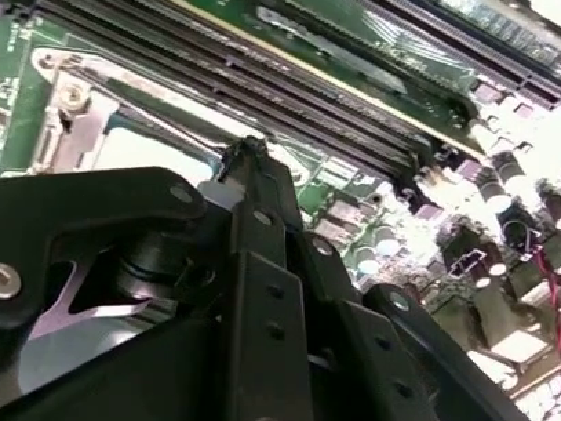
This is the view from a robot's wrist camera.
Could you estimate how far pixel <181, 251> is from the camera? Use a full sentence.

From the viewpoint of this photo, pixel <181, 251> is 4.3 inches away.

Range to pixel <277, 322>? Use a full sentence.

The distance from the camera to pixel <277, 322> comes out to 3.4 inches.

Less than 20 inches between the lens and pixel <459, 228>? True or false?

True.

How far away from the viewer does pixel <185, 97> sit? Use a full sentence.

The range from the camera to pixel <185, 97> is 7.1 inches.

Give me the depth of pixel <184, 95>. Use a full sentence.

The z-distance from the camera to pixel <184, 95> is 7.1 inches.

